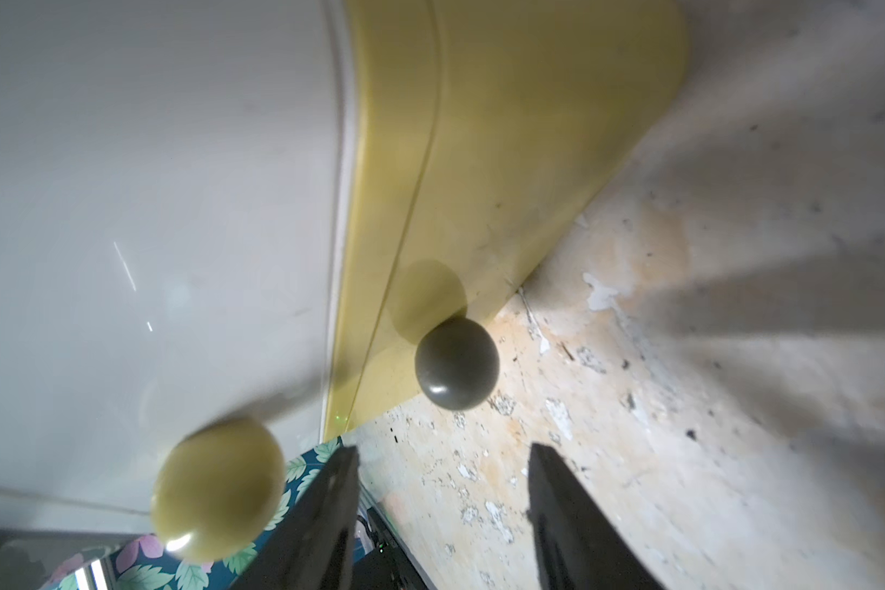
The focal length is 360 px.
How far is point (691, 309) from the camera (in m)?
0.089
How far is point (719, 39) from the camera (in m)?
0.072
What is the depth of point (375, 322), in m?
0.091
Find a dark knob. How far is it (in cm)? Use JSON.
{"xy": [455, 363], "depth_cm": 11.3}
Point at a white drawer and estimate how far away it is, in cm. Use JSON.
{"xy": [123, 112], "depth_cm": 3.4}
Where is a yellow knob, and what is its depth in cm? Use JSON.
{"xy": [217, 490], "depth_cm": 8.3}
